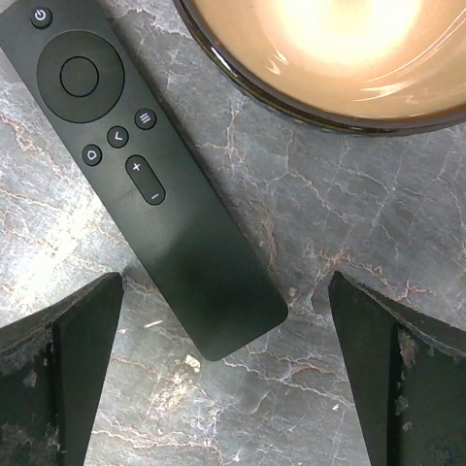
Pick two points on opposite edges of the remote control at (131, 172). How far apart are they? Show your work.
Real size ≈ 3.7 cm
Edge pixels: (98, 194), (182, 140)
Size in pixels = √((182 − 98)² + (194 − 140)²) = 100 px
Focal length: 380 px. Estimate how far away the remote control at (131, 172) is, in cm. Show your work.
Distance = focal length × real size ÷ size in pixels = 380 × 3.7 ÷ 100 = 14.1 cm
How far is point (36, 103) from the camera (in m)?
0.150
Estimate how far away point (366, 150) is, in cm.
14.8
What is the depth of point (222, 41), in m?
0.090
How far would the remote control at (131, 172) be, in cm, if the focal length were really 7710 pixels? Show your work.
Distance = focal length × real size ÷ size in pixels = 7710 × 3.7 ÷ 100 = 285.3 cm
